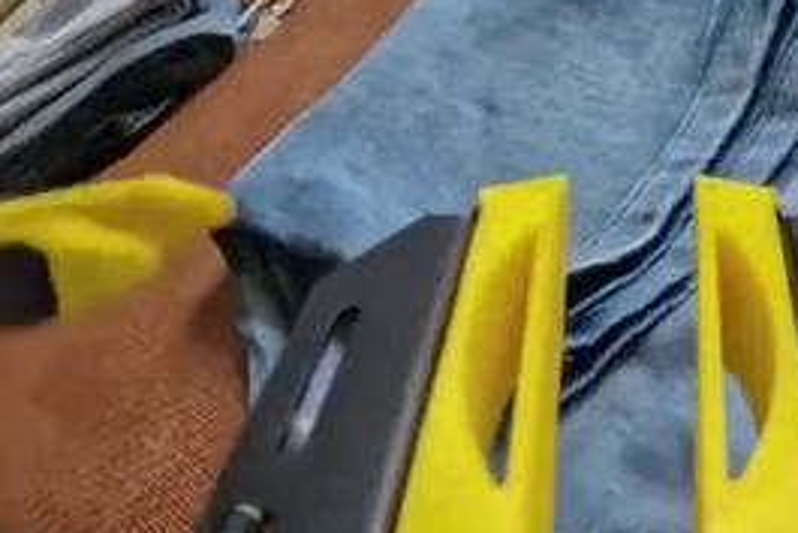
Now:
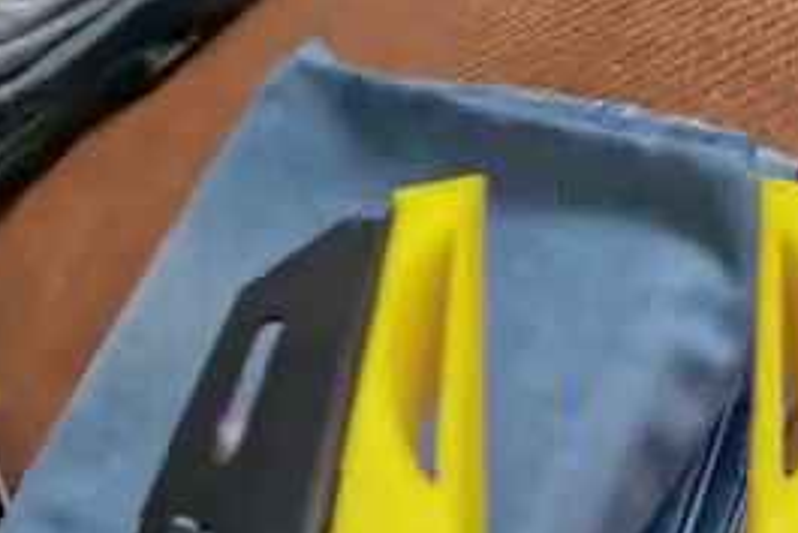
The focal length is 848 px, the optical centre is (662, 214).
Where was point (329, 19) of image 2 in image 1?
[296, 76]
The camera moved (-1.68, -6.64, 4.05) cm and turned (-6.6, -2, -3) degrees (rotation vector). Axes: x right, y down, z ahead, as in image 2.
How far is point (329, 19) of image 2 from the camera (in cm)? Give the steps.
Same point in image 1: (296, 76)
Lens distortion: too large to triangulate
Estimated depth ≈ 77.0 cm
